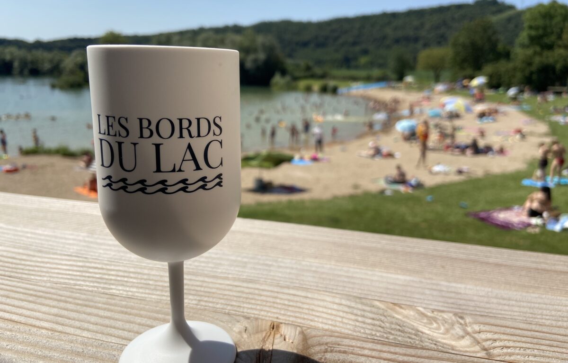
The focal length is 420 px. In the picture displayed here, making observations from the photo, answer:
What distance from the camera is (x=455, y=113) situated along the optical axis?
84.1 feet

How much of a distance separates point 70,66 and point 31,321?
57065mm

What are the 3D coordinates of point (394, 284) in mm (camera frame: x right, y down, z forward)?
(334, 312, 1276)

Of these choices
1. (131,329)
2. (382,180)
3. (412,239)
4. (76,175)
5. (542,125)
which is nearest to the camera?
(131,329)

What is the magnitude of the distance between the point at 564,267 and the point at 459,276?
374 mm

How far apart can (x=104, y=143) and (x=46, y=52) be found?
6569cm

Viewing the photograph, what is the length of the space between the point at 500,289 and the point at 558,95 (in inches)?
1520

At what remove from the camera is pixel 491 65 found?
4962 cm

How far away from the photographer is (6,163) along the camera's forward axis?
1788 cm

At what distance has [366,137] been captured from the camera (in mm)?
26234

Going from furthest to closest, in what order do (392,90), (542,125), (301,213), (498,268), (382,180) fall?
(392,90)
(542,125)
(382,180)
(301,213)
(498,268)

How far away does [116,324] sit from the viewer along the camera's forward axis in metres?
1.05

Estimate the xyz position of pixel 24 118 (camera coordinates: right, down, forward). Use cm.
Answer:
(-1995, -487, 3238)

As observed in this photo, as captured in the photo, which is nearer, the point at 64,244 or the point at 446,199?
the point at 64,244

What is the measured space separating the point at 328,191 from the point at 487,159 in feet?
24.3

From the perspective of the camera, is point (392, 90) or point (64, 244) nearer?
point (64, 244)

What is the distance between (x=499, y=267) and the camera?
142 cm

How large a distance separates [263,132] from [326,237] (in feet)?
80.4

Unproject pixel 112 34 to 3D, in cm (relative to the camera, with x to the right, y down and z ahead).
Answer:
(-1752, -1501, 4294)

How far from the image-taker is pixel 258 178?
1291 cm

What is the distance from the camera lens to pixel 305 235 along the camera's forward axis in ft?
5.58

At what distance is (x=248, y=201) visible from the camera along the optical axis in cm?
1183

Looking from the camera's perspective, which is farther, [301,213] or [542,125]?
[542,125]
